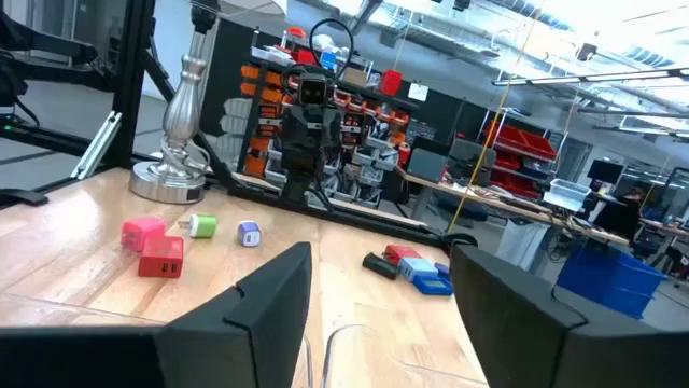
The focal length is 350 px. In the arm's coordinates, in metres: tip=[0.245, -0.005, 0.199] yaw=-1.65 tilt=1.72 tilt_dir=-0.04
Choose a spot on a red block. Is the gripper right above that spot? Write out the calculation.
Red block: pixel (164, 248)
Going straight down, the gripper lands: below the picture
Gap right in the picture ~ -0.181 m
Gap up in the picture ~ 0.274 m
Picture right, in the arm's axes = (cos(yaw), sin(yaw)) = (cos(-1.65), sin(-1.65)) = (-0.079, -0.997)
Picture up, in the arm's axes = (-sin(yaw), cos(yaw)) = (0.997, -0.079)
Move = gap right * picture right + gap up * picture up = -0.181 * (-0.079, -0.997) + 0.274 * (0.997, -0.079) = (0.287, 0.159) m
Target = tip + move = (0.245, -0.005) + (0.287, 0.159) = (0.532, 0.154) m
Distance to move = sqrt(0.287**2 + 0.159**2) = 0.328 m
Lined up (within 0.02 m)? 0.328 >= 0.02, so no
